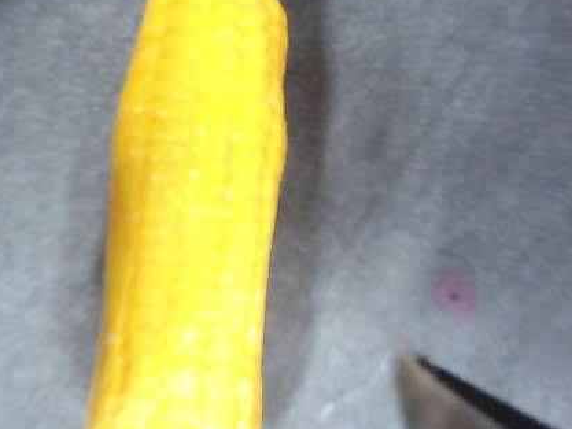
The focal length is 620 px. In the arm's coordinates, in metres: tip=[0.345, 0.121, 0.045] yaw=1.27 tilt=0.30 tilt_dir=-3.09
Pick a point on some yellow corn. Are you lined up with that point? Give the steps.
Yellow corn: at (199, 141)
Where the gripper would land: (199, 362)
Offset right in the image ≈ -0.001 m
Offset up in the image ≈ 0.048 m
Image right, in the arm's axes = (cos(yaw), sin(yaw)) = (cos(1.27), sin(1.27)) = (0.296, 0.955)
Image up, in the arm's axes = (-sin(yaw), cos(yaw)) = (-0.955, 0.296)
Move = offset right × image right + offset up × image up = -0.001 × (0.296, 0.955) + 0.048 × (-0.955, 0.296) = (-0.046, 0.013) m
Target = tip + move = (0.345, 0.121) + (-0.046, 0.013) = (0.299, 0.134) m
Distance to move = √((-0.046)² + 0.013²) = 0.048 m
Lined up (within 0.02 m)? 0.048 ≥ 0.02, so no
